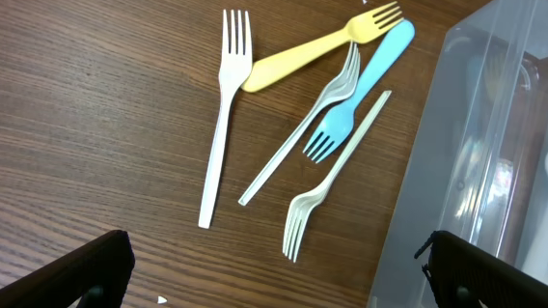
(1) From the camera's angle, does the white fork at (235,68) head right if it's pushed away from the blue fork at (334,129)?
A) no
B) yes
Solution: A
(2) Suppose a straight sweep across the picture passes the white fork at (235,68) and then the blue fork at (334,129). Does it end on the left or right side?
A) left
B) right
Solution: B
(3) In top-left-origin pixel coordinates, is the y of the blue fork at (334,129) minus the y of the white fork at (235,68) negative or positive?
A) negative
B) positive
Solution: B
